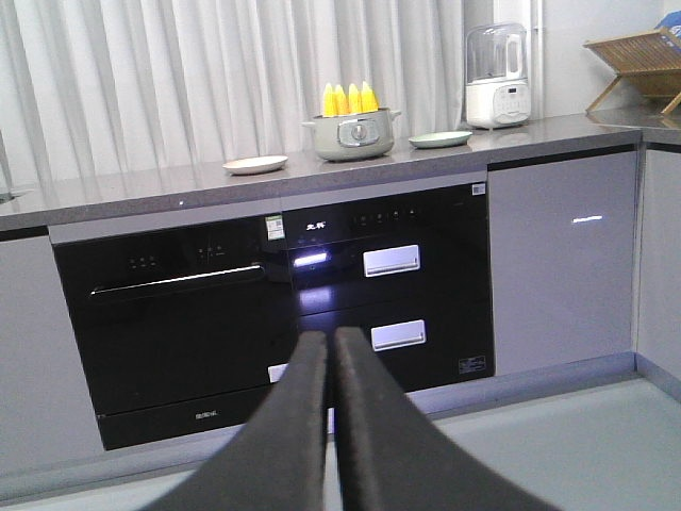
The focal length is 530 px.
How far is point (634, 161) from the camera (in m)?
1.542
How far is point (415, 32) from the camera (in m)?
1.975
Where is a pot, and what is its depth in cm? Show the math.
Position in the image: (355, 135)
Edge pixels: (314, 140), (392, 131)
Span in the image = √((392 - 314)² + (140 - 131)²) = 79 px
Real span ≈ 23.0 cm
Distance = focal length · real span / span in the image = 530 · 23.0 / 79 = 154.3 cm
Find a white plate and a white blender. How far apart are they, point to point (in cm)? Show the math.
White plate: pixel (261, 164), depth ≈ 149.5 cm
White blender: pixel (497, 89), depth ≈ 184.9 cm
Offset in the image plane ≈ 83.5 cm
Depth offset = 184.9 - 149.5 = 35.4 cm
Total distance = √(offset in the image plane² + depth offset²) = √(83.5² + 35.4²) = 90.7 cm
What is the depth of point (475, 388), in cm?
166.1
